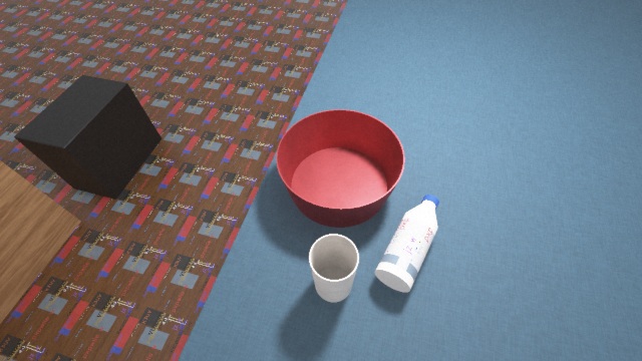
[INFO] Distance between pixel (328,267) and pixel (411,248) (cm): 15.2 cm
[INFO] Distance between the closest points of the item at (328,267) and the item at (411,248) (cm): 3.8 cm
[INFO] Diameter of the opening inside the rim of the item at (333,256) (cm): 6.9 cm
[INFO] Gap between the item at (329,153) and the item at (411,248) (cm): 4.2 cm
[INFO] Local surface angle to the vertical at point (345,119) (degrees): 8 degrees
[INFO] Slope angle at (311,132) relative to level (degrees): 81 degrees
